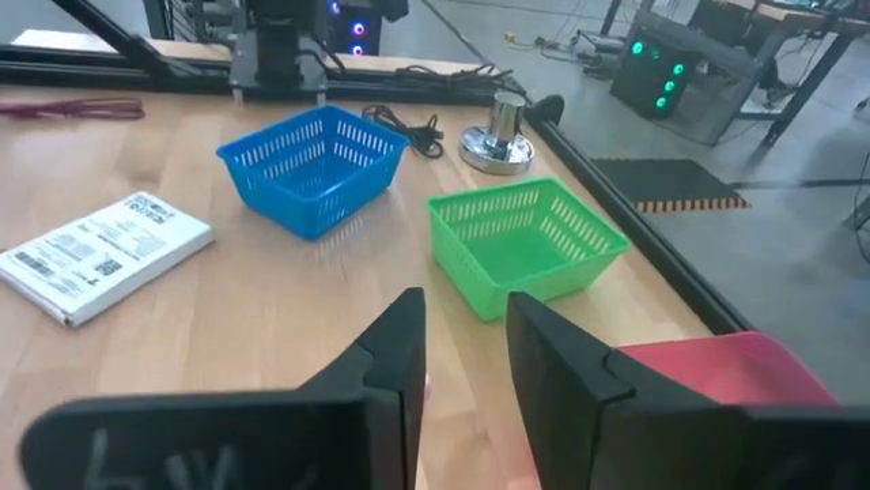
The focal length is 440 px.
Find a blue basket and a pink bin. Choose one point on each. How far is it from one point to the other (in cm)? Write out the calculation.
Blue basket: pixel (313, 165), depth ~ 48.8 cm
Pink bin: pixel (738, 368), depth ~ 31.9 cm
Gap in the image plane ~ 39.9 cm
Depth gap = 48.8 - 31.9 = 16.9 cm
Total distance = sqrt(gap in the image plane**2 + depth gap**2) = sqrt(39.9**2 + 16.9**2) = 43.3 cm
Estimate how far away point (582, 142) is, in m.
2.84
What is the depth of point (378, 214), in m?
0.45
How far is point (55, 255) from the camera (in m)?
0.32
